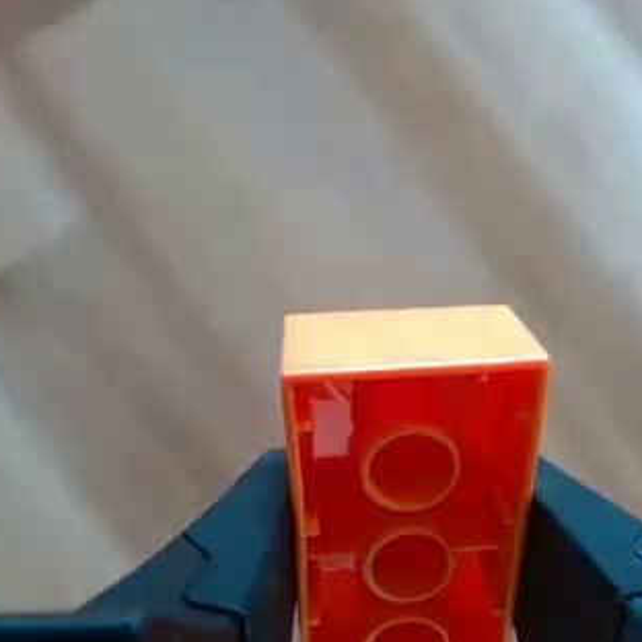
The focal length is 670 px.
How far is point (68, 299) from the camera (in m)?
0.174
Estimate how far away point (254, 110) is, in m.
0.192
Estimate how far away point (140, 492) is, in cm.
17.2
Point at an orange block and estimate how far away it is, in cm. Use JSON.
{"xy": [410, 383], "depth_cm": 7.9}
